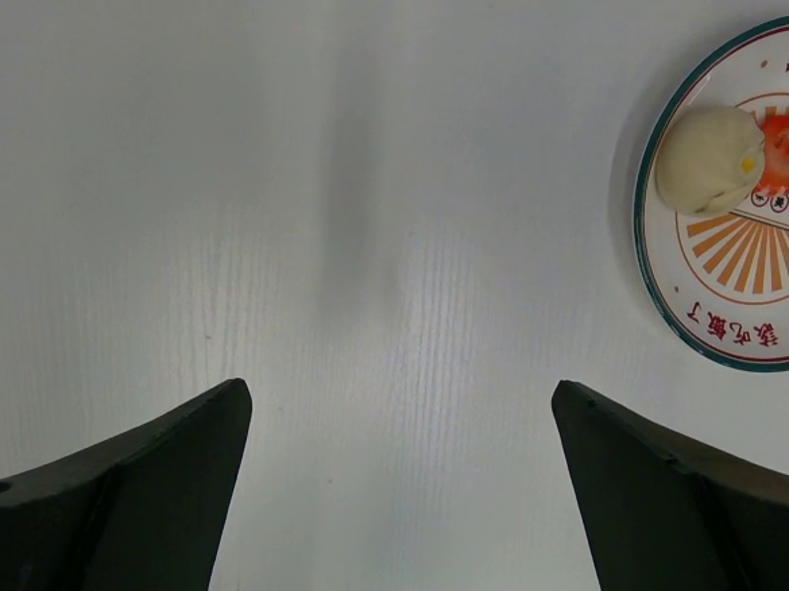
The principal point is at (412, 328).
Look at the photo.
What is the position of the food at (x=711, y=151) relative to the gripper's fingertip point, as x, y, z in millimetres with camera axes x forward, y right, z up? 116, 154, 110
